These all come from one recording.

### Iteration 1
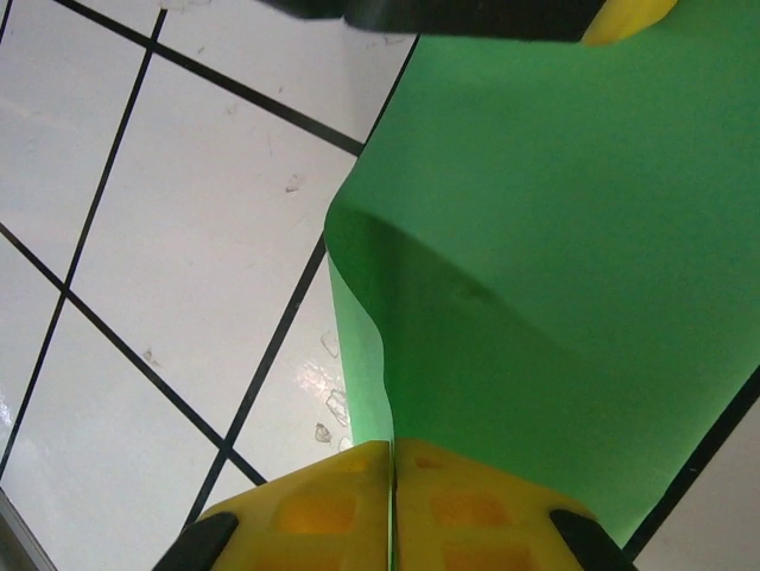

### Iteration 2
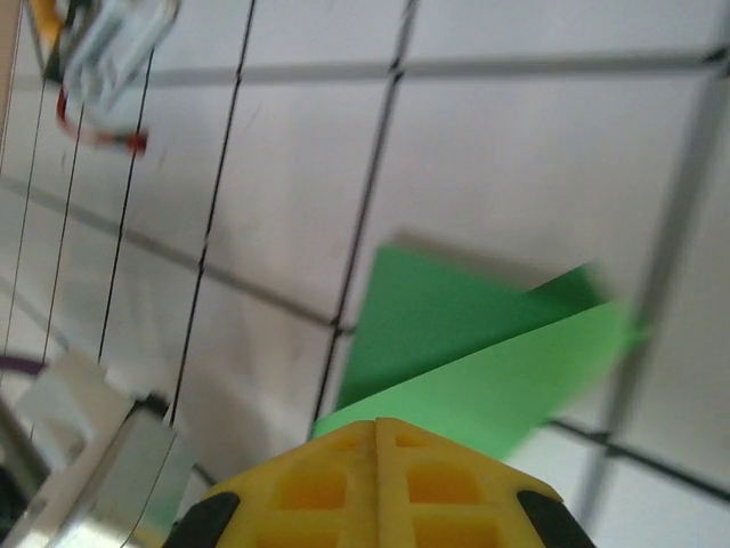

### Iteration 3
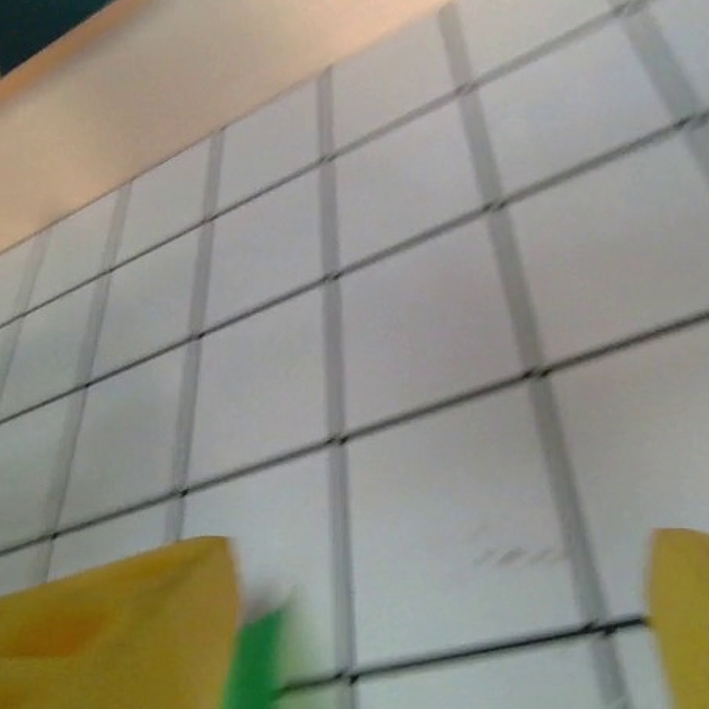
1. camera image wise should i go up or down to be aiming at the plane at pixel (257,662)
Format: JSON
{"result": "down"}
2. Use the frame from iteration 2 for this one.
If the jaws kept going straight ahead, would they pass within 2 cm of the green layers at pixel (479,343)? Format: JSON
{"result": false}
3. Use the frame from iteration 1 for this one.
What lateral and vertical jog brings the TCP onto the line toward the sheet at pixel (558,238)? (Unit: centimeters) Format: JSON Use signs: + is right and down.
{"right_cm": 3.8, "down_cm": -3.6}
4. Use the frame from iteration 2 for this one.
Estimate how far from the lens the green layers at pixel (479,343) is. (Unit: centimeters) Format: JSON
{"result_cm": 13.6}
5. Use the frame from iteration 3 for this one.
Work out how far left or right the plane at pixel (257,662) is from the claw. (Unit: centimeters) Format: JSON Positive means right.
{"right_cm": -7.3}
